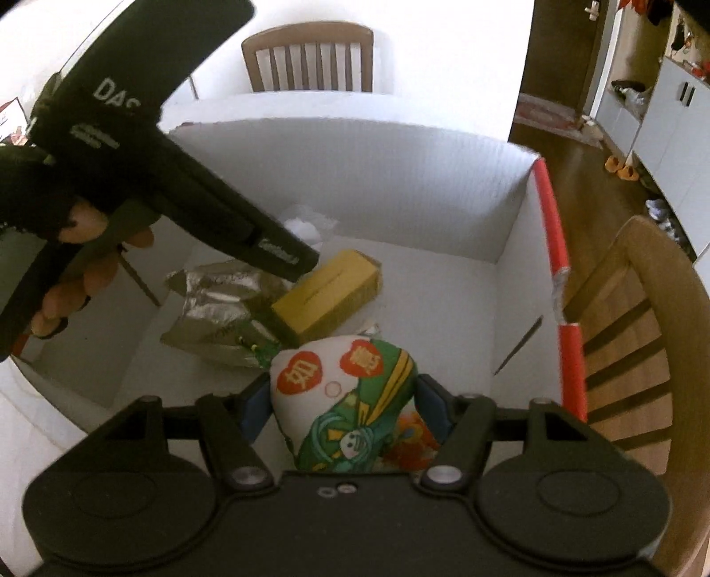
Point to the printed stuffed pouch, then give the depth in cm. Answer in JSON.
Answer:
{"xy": [346, 400], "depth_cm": 11.8}

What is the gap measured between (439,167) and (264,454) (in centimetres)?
21.6

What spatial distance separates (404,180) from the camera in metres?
0.22

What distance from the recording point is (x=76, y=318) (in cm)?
16.6

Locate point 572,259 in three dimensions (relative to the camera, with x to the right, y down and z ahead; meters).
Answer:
(0.981, -0.192, 1.197)

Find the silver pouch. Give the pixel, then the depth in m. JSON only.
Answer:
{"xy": [213, 306], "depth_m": 0.193}

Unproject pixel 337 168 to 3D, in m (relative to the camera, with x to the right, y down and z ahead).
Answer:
(-0.007, -0.096, 0.222)

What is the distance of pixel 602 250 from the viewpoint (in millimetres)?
1219

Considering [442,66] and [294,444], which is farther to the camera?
[442,66]

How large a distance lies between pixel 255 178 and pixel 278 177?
0.067 feet

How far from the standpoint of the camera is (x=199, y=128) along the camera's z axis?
0.21 m

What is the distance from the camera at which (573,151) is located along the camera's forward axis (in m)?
1.67

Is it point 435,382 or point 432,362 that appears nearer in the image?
point 435,382

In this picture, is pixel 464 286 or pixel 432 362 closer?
pixel 432 362

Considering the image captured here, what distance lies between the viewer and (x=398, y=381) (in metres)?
0.13

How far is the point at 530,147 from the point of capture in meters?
1.68

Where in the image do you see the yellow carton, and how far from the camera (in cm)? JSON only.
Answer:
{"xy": [329, 289], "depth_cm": 21.2}

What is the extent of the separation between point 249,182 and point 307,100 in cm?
29.4

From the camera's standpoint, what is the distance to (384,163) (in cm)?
20.9

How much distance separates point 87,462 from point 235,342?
0.486 ft
